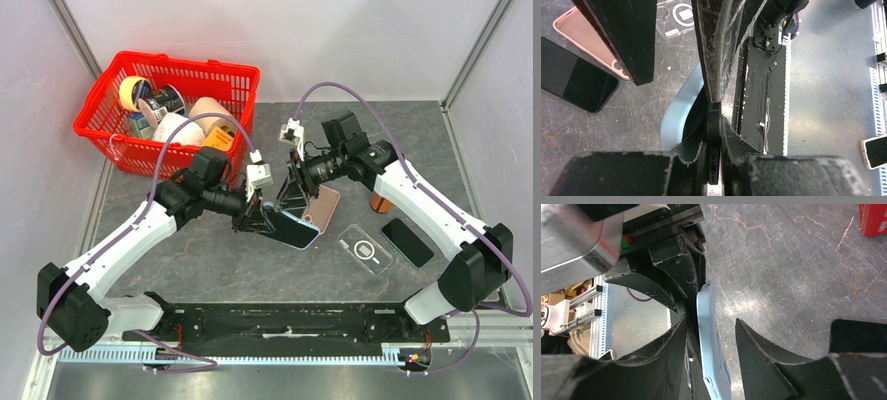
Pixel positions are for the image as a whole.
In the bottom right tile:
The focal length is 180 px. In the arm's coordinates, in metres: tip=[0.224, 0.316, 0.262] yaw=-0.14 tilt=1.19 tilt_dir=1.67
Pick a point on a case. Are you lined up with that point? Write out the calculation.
Case: pixel (710, 342)
Where the gripper would land, going straight down: (710, 322)
Offset right in the picture ≈ -0.005 m
Offset up in the picture ≈ -0.016 m
Picture right, in the arm's axes = (cos(yaw), sin(yaw)) = (cos(-0.14), sin(-0.14)) = (0.990, -0.140)
Picture up, in the arm's axes = (-sin(yaw), cos(yaw)) = (0.140, 0.990)
Move = offset right × picture right + offset up × picture up = -0.005 × (0.990, -0.140) + (-0.016) × (0.140, 0.990) = (-0.007, -0.015) m
Goal = tip + move = (0.224, 0.316) + (-0.007, -0.015) = (0.217, 0.301) m
Distance to move = √((-0.007)² + (-0.015)²) = 0.017 m
Lined up (within 0.02 m)? 0.017 < 0.02, so yes
